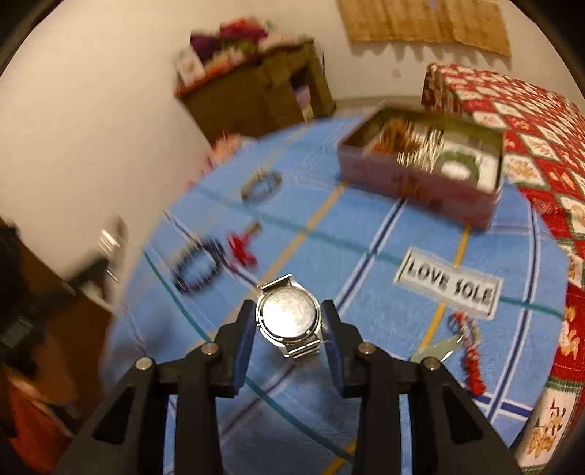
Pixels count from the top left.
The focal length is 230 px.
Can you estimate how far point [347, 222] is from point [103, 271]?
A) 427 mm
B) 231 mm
B

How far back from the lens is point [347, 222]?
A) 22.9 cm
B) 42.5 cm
A

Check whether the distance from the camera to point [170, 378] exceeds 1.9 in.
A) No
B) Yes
B

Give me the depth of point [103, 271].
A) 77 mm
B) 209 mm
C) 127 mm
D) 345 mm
C

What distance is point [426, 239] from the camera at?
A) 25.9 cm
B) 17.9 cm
B

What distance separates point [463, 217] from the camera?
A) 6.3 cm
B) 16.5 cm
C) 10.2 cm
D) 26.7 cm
B

